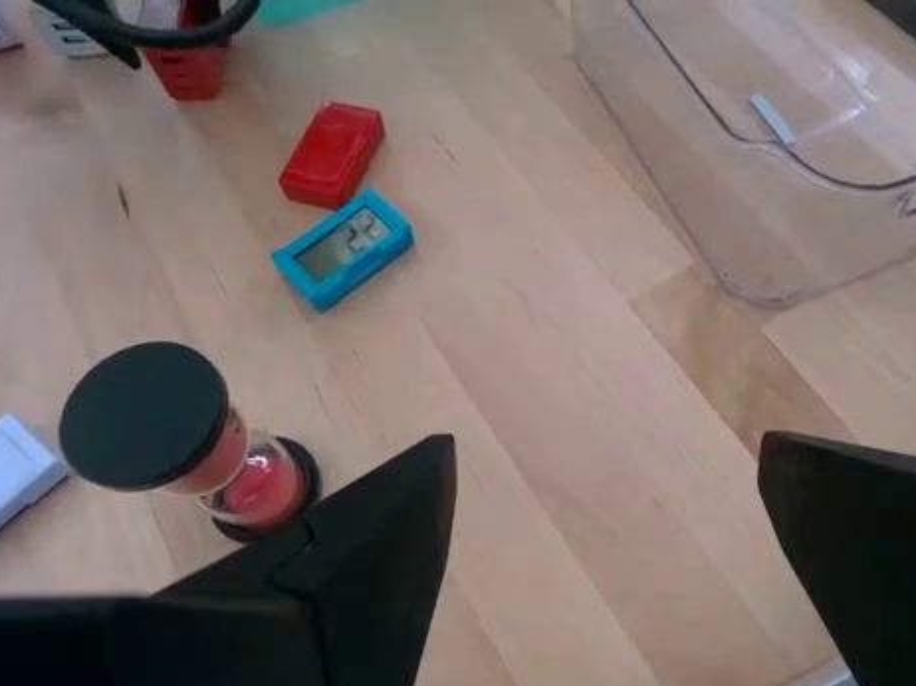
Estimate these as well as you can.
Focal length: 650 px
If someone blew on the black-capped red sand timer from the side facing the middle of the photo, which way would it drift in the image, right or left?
Left
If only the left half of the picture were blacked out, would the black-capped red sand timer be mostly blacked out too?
Yes
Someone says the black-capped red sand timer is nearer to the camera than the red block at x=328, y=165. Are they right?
Yes
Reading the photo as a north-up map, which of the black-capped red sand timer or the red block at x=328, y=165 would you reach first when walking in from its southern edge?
The black-capped red sand timer
